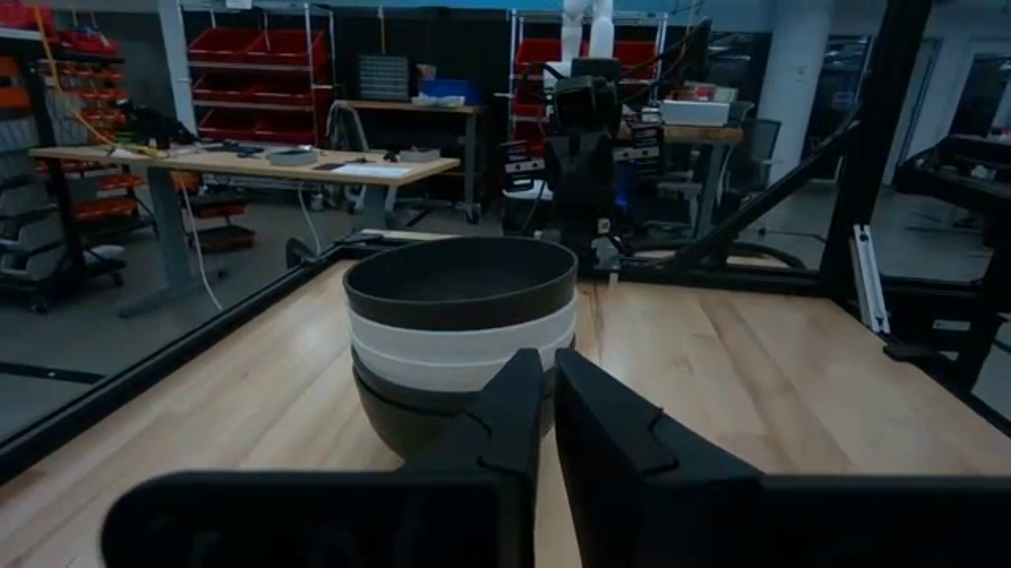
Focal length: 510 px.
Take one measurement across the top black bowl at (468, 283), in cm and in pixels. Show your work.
Real size ~ 14.2 cm
Edges: (345, 284), (574, 284)
Size in the image = 574 - 345 = 229 px
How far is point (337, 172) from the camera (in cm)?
199.7
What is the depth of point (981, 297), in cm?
68.8
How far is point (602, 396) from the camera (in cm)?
8.1
